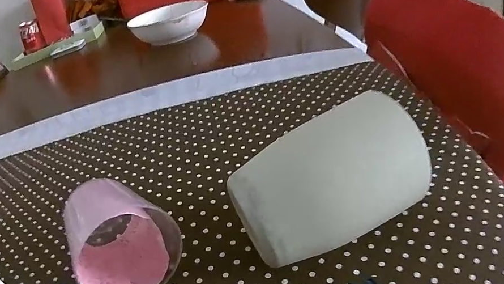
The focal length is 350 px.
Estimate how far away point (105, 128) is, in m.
0.41
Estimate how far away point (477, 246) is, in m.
0.18
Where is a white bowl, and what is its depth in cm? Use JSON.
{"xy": [167, 21], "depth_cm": 59.9}
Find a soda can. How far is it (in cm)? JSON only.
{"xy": [31, 35], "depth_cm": 93.9}
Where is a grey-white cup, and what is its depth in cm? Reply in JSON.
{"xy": [332, 197], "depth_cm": 17.0}
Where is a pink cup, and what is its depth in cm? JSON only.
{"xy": [122, 248], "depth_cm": 23.7}
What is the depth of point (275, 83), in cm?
40.4
